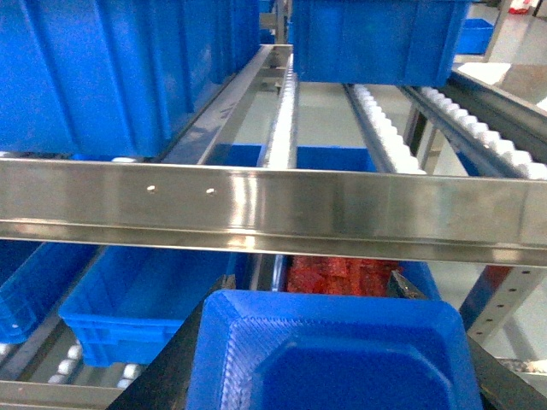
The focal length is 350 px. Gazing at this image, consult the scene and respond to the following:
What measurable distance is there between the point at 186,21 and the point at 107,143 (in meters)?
0.180

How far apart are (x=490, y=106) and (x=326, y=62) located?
1.059 feet

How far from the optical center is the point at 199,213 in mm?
343

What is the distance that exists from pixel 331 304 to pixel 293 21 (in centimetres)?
73.1

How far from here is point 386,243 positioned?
14.03 inches

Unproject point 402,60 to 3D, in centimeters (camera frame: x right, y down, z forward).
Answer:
(24.7, -31.5, 70.6)

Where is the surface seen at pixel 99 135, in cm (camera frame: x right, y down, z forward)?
(-19.3, -8.3, 36.6)

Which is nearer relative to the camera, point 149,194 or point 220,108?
point 149,194

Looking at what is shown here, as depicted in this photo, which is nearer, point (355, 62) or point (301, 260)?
point (355, 62)

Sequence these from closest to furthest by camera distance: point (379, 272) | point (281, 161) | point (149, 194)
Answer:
point (149, 194) < point (281, 161) < point (379, 272)

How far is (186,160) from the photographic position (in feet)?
1.129

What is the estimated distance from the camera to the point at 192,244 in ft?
1.187

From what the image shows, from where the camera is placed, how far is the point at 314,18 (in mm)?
675

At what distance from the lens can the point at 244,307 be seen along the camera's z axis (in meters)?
0.063

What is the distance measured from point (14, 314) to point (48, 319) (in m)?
0.094

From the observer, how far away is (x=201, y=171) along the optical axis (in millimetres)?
320

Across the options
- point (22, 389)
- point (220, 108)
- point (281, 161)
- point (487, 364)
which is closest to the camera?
point (487, 364)

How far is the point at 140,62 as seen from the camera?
323 millimetres

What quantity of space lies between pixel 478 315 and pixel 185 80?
2.175ft

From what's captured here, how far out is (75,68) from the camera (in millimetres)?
329

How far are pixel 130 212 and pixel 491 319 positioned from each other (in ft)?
2.232

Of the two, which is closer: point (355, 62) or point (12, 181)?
point (12, 181)

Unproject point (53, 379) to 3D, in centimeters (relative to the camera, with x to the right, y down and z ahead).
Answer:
(-47.8, 35.1, 72.2)
